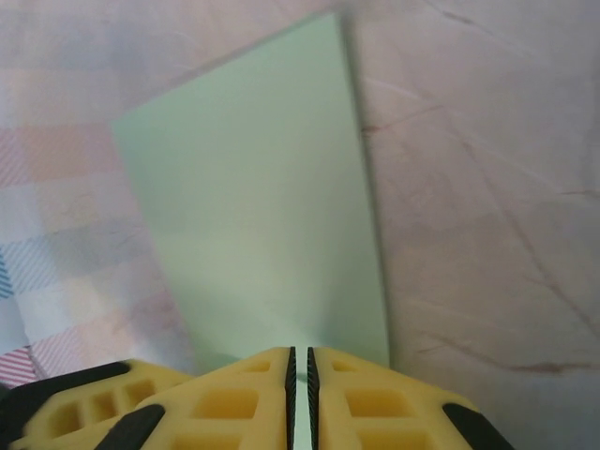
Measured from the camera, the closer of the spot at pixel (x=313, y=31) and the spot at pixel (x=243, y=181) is the spot at pixel (x=313, y=31).
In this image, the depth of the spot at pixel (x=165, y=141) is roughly 5.2 inches.
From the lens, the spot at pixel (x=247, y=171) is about 4.2 inches away.
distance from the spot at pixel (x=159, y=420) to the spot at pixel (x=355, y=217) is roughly 2.1 inches
